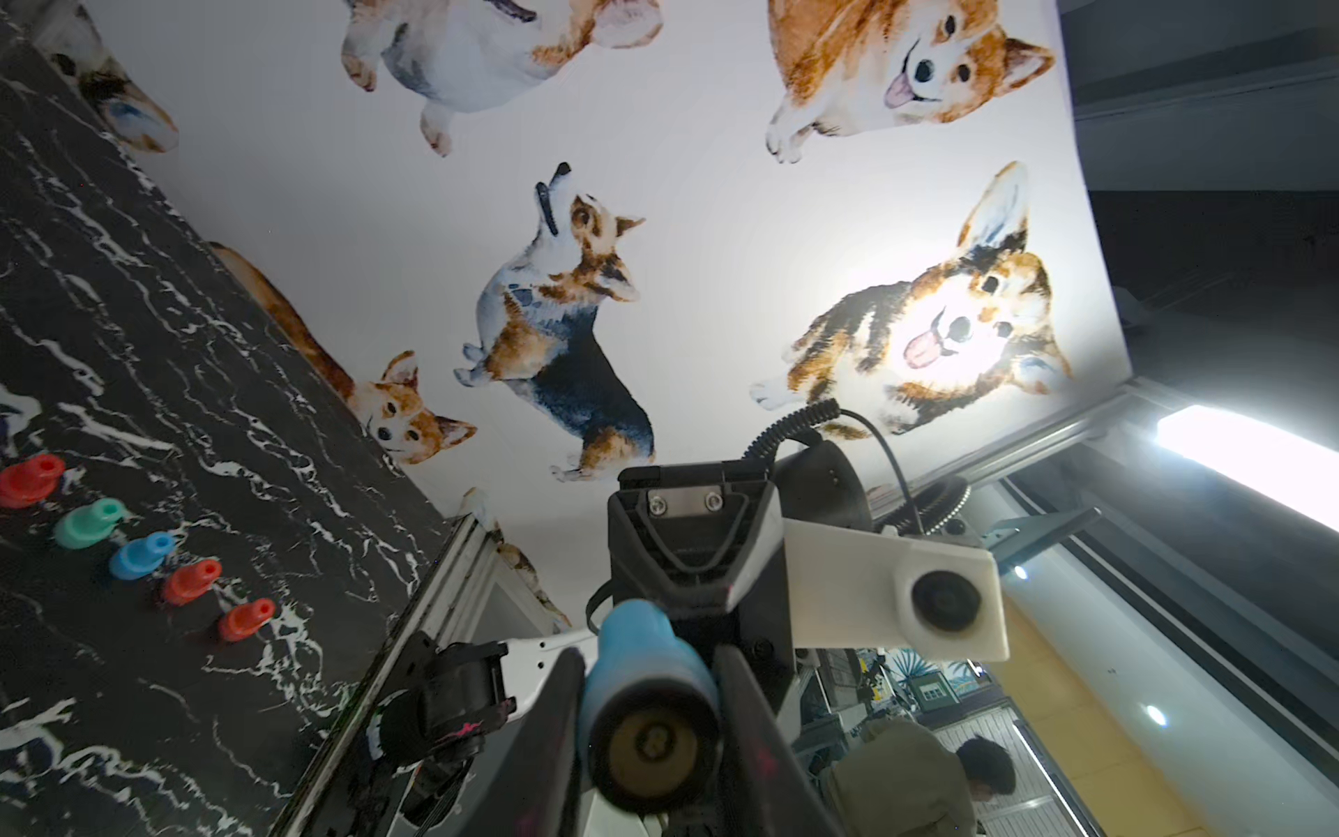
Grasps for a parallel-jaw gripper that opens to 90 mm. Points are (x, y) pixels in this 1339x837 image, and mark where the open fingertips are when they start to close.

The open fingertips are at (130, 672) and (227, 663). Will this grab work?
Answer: No

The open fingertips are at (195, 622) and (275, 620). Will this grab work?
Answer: Yes

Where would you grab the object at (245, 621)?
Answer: [[222, 601], [251, 648]]

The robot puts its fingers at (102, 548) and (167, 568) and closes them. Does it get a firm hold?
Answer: Yes

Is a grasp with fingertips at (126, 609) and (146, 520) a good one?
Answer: Yes

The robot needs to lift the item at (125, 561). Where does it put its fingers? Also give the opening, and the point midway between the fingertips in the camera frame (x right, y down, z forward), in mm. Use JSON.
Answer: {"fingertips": [[121, 538], [151, 582]], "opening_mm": 39, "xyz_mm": [-403, 111, 363]}

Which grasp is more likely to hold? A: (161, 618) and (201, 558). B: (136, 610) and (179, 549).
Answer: A

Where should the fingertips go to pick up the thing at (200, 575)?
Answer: [[162, 623], [202, 555]]

